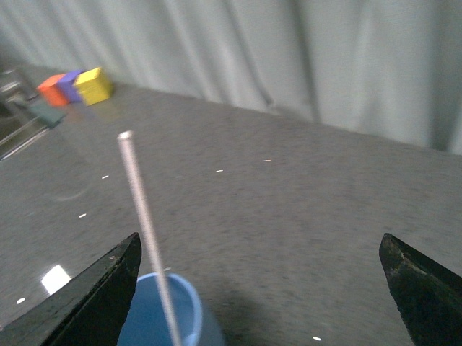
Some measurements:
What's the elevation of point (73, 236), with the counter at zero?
0.0 centimeters
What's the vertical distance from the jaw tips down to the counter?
20.3 centimeters
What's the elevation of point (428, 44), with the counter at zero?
12.8 centimeters
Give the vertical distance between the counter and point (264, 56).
11.4 centimeters
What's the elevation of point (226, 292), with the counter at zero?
0.0 centimeters
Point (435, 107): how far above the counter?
4.5 centimeters
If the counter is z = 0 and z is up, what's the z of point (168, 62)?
8.2 centimeters
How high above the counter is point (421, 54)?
11.8 centimeters
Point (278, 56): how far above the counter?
11.3 centimeters
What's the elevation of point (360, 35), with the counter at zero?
13.2 centimeters
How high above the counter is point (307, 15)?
15.3 centimeters
